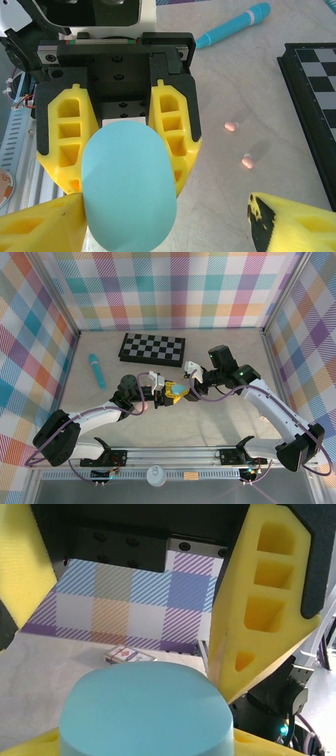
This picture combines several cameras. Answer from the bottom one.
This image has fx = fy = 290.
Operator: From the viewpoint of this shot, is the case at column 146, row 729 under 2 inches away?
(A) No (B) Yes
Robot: A
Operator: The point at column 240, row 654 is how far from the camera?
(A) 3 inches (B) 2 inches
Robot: A
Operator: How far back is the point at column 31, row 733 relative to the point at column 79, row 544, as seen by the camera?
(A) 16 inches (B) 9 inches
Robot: B
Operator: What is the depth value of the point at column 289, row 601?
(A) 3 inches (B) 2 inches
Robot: A
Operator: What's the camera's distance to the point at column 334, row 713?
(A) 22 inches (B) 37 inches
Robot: A
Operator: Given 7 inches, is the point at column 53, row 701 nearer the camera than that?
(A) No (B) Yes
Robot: A
